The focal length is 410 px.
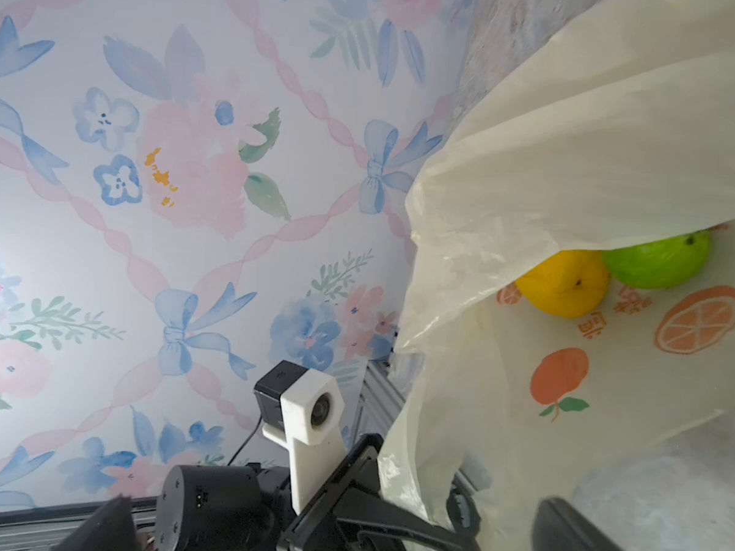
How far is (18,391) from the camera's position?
0.55 m

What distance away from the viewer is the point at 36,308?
53.0 cm

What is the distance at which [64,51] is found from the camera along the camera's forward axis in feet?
1.56

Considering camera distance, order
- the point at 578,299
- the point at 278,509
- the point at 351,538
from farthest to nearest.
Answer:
the point at 578,299
the point at 278,509
the point at 351,538

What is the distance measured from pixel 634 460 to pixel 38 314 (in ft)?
2.34

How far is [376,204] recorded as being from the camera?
0.72 metres

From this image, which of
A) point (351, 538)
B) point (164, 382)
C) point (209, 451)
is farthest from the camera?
point (209, 451)

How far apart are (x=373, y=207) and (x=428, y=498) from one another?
536mm

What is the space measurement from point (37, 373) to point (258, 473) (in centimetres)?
44.5

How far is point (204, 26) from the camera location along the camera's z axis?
53.8cm

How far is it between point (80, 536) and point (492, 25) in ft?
2.19

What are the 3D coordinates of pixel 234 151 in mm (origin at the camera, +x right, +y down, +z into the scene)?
(-196, -169, 591)

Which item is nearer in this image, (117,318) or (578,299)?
(578,299)

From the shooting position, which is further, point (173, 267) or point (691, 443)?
point (173, 267)

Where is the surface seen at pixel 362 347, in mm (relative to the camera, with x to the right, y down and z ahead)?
(-14, 130, 790)

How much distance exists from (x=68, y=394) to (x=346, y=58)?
0.64 m

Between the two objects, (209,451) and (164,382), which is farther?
(209,451)

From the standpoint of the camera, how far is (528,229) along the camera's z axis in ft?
0.73

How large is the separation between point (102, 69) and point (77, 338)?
34.6cm

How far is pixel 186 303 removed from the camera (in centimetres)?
61.7

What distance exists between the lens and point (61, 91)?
483mm

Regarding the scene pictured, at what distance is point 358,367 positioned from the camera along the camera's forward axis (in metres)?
0.80

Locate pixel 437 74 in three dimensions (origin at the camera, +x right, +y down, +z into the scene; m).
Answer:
(0.111, -0.312, 0.701)
